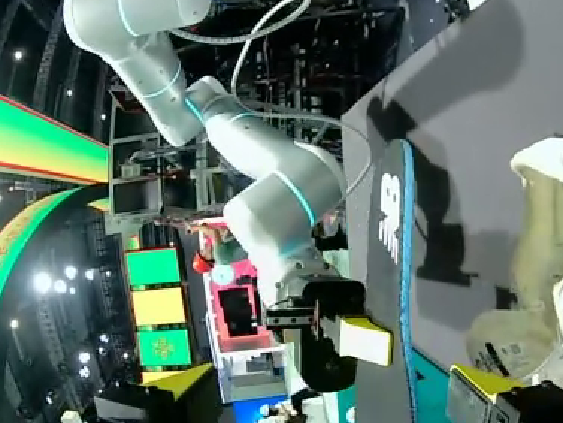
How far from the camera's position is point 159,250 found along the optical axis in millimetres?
6686

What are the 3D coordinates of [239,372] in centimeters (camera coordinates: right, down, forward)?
(-109.0, 359.1, 652.6)

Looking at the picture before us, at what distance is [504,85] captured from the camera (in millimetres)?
315

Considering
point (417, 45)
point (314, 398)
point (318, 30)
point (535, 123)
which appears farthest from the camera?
point (314, 398)

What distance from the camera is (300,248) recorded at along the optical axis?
0.448 meters

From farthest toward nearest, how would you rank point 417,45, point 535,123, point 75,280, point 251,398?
point 251,398, point 75,280, point 417,45, point 535,123

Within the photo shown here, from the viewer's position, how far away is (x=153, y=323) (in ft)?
21.532

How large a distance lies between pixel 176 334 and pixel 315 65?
20.876 feet

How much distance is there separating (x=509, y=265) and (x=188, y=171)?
2424 mm

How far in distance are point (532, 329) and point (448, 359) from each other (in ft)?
1.039

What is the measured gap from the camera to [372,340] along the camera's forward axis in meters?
0.179

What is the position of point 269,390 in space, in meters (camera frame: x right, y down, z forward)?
(-0.426, 4.015, 6.394)

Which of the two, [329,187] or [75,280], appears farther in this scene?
[75,280]

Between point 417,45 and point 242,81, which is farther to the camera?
point 242,81

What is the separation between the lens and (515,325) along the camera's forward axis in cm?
19.8

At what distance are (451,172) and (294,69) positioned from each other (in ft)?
7.087

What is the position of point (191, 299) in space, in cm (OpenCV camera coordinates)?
(-207.3, 188.9, 674.9)

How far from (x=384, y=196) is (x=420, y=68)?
17.83 inches

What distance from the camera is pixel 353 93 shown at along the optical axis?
2.438m

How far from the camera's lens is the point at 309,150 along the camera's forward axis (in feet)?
1.486

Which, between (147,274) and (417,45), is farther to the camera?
(147,274)

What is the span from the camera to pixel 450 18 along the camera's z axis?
1.207m

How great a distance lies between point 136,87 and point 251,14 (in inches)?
88.59
